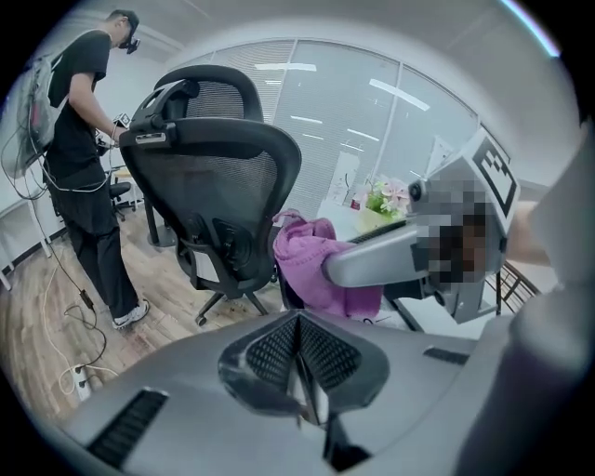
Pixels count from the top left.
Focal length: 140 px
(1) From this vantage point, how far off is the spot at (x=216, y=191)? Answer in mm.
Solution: 315 mm
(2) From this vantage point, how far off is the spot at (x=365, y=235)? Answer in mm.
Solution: 146 mm
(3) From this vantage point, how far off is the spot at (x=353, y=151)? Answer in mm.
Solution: 1196 mm
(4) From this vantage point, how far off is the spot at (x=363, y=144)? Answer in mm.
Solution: 1146 mm
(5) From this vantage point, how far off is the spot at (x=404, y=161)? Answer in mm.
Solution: 1110 mm
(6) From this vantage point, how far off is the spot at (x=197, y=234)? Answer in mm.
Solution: 487 mm
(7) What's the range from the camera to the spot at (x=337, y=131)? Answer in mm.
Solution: 1146 mm
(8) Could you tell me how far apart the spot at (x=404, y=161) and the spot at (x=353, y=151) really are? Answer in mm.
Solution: 549 mm
